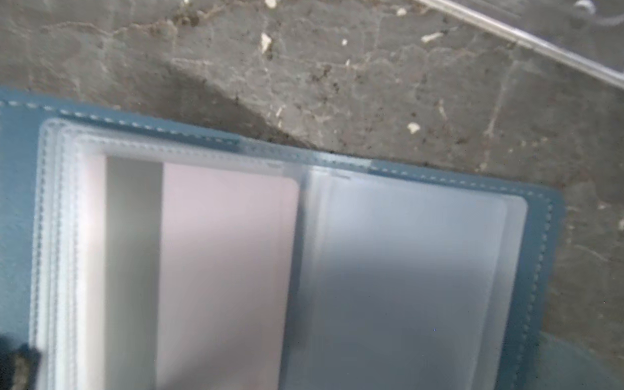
true distance the holder seen at (2, 226) to the floor seen at (379, 67):
10.9 cm.
the holder seen at (2, 226) z-depth:
8.1 cm.
pixel (161, 387) depth value:
8.6 cm.
nearer the camera, pixel (20, 244) or pixel (387, 285):
Pixel (20, 244).
the floor seen at (379, 67) distance to camera:
11.2 cm.
distance camera to pixel (297, 17):
11.6 cm.
pixel (465, 266) depth value:
9.8 cm.
depth order pixel (365, 311) vs pixel (62, 257) - farther:
Pixel (365, 311).
